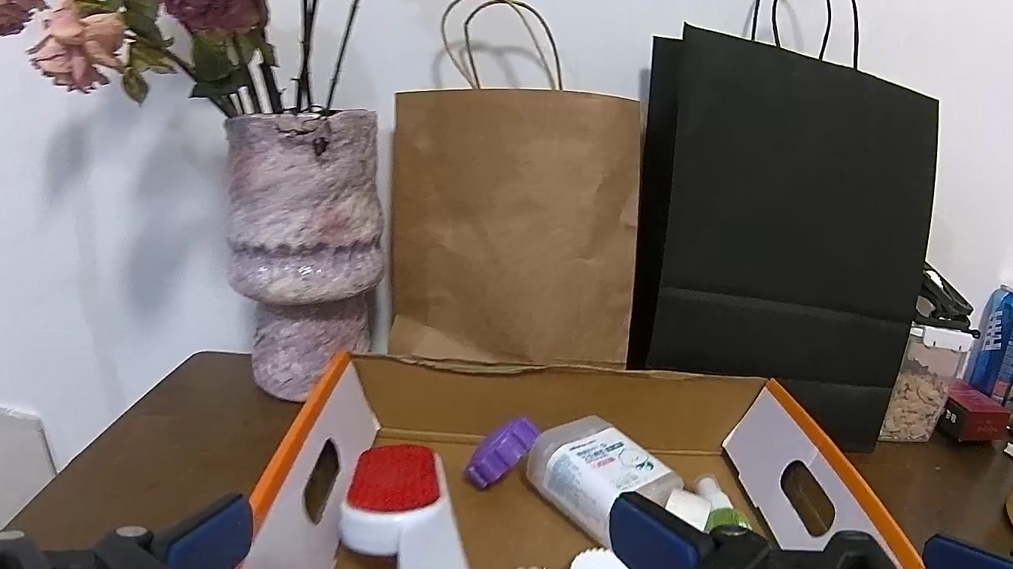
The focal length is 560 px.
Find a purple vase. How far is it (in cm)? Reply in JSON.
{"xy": [304, 235], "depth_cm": 39.4}
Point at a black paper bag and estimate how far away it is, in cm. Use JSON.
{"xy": [793, 171], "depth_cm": 33.7}
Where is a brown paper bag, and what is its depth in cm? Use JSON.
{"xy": [512, 184], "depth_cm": 42.1}
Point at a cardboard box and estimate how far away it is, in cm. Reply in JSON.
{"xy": [512, 523], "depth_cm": 33.5}
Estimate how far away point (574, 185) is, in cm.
40.9
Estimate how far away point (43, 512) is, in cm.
30.7
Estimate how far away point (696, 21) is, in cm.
38.9
